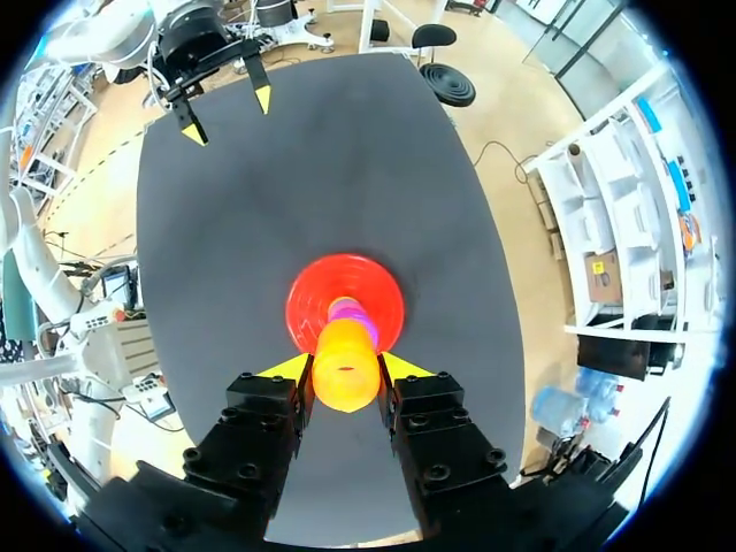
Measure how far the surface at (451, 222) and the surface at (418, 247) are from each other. The actual distance between the surface at (451, 222) and the surface at (418, 247) is close to 75 mm.
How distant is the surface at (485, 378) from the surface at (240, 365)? The direct distance between the surface at (240, 365) and the surface at (485, 378) works out to 415 mm.
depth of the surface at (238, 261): In camera coordinates, the surface at (238, 261) has a depth of 354 mm.
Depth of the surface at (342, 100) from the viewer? From the look of it, the surface at (342, 100) is 388 mm from the camera.
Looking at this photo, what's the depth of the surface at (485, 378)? The estimated depth of the surface at (485, 378) from the camera is 352 mm.
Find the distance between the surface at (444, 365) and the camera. Seen from the camera, the surface at (444, 365) lies at a depth of 352 mm.
